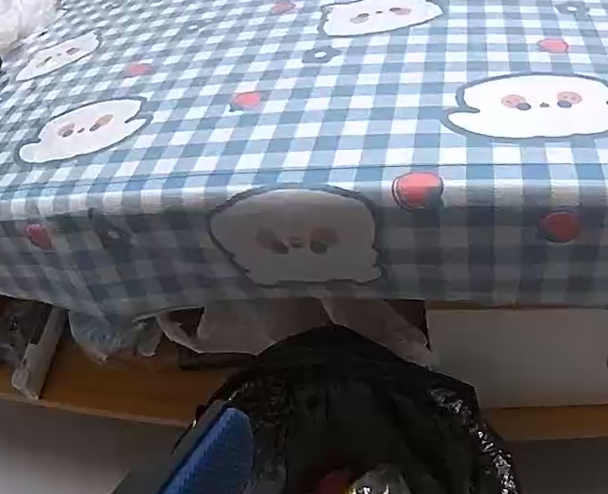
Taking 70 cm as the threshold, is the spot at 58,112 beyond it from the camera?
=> No.
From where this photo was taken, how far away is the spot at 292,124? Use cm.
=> Around 36.5 cm.
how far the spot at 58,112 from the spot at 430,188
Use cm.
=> It's about 33.3 cm.
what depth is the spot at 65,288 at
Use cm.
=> 41.9 cm.
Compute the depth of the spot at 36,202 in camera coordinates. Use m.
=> About 0.374 m from the camera.
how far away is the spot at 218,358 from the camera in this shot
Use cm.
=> About 60.7 cm.
